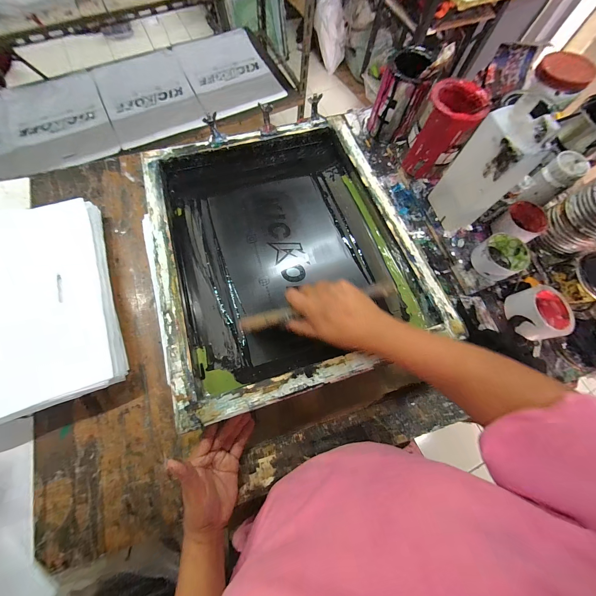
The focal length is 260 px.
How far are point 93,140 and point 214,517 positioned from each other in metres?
1.43

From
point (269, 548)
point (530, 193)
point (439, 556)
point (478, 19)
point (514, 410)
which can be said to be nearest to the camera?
point (439, 556)

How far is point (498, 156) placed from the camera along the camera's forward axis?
399 millimetres

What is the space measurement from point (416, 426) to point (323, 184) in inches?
20.40

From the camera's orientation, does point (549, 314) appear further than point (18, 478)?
Yes

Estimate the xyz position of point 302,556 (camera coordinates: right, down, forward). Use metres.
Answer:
(0.004, 0.226, 0.225)

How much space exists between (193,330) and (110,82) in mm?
1455

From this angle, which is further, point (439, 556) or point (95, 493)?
point (95, 493)

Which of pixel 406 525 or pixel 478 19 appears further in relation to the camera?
pixel 478 19

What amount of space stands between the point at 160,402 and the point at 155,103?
1.34 meters

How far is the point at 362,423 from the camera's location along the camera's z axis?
445 millimetres

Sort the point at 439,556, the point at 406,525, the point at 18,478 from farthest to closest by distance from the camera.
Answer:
the point at 18,478, the point at 406,525, the point at 439,556

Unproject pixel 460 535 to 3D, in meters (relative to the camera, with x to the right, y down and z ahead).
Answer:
(0.116, 0.170, 0.184)

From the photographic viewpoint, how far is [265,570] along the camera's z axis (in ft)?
0.75

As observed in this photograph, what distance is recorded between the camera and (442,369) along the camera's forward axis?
315 millimetres

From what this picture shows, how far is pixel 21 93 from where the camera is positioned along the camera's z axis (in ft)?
3.85

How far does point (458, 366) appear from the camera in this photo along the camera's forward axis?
1.006ft

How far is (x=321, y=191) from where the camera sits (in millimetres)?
575

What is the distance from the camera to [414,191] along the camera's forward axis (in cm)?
58.6

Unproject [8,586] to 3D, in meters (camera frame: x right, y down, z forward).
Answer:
(-0.389, 0.389, 0.346)

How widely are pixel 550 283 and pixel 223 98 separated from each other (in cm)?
139.7

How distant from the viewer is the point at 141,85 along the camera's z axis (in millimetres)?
1192

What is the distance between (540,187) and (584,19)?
168.6 centimetres
